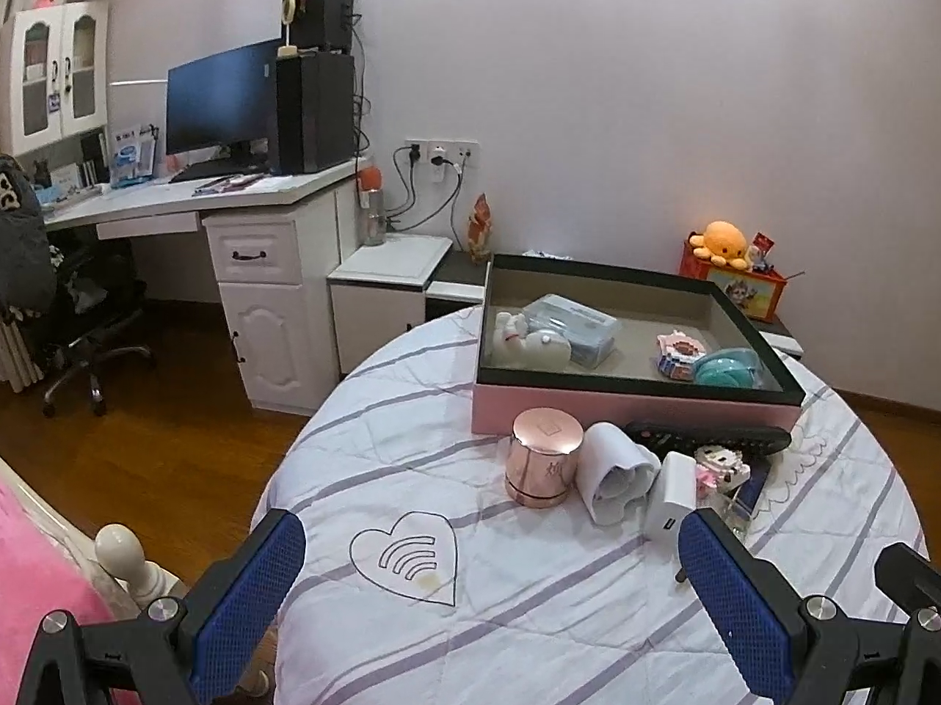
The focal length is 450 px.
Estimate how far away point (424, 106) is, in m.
1.26
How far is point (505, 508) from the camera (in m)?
0.28
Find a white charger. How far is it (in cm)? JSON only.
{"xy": [670, 504], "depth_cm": 25.2}
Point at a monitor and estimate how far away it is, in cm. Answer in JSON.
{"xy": [227, 97], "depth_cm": 112.7}
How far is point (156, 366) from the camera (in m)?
1.52
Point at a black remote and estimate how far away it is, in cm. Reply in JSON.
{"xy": [707, 436], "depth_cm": 31.0}
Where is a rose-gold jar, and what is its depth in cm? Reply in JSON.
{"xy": [543, 456], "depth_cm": 26.3}
